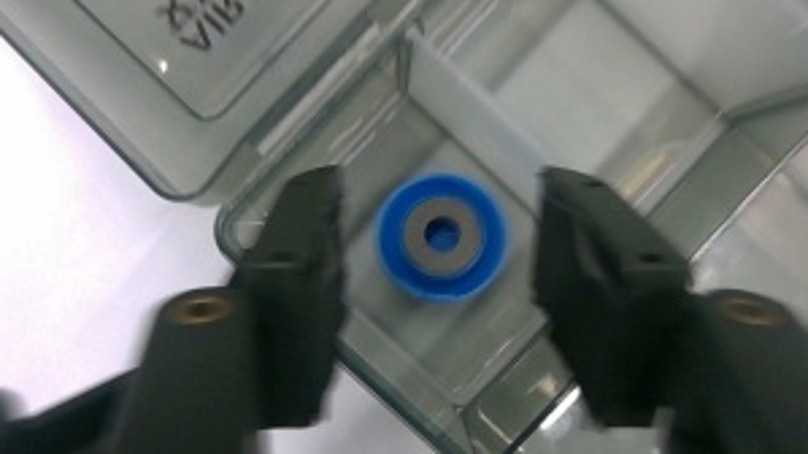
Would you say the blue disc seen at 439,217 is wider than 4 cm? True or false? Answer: false
